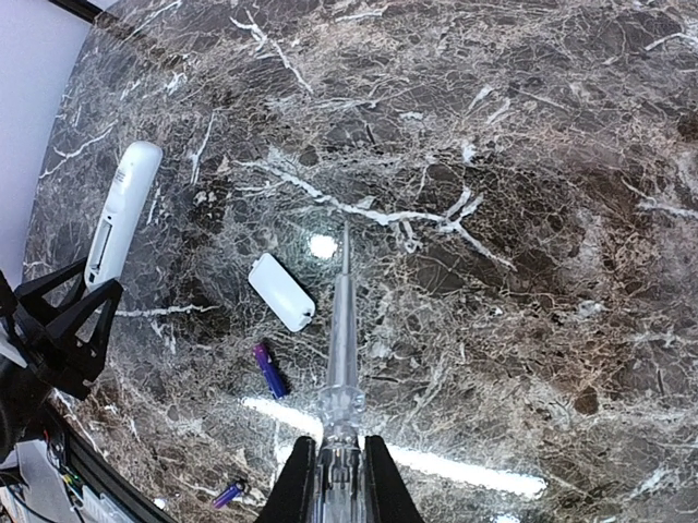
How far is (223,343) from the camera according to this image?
286 mm

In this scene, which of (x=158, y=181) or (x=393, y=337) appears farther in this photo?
(x=158, y=181)

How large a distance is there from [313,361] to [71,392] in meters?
0.200

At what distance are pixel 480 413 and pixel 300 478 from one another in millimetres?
167

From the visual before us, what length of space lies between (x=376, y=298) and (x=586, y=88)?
0.648ft

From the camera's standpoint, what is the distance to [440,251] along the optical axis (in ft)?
0.727

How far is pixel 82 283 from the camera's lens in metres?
0.292

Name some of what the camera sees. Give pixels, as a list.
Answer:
- clear screwdriver (338, 327)

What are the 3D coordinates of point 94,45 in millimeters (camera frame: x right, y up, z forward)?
(-444, 395, 499)

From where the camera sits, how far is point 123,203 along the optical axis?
0.268m

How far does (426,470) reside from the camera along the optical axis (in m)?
0.209

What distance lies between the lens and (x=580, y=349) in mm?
180

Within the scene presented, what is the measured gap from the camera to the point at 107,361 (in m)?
0.360

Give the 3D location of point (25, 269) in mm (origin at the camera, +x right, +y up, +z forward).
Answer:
(-565, -13, 512)

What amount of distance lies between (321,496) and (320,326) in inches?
7.32

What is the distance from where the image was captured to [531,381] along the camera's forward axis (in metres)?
0.190

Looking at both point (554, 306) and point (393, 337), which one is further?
point (393, 337)

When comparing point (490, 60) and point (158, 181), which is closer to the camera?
point (490, 60)
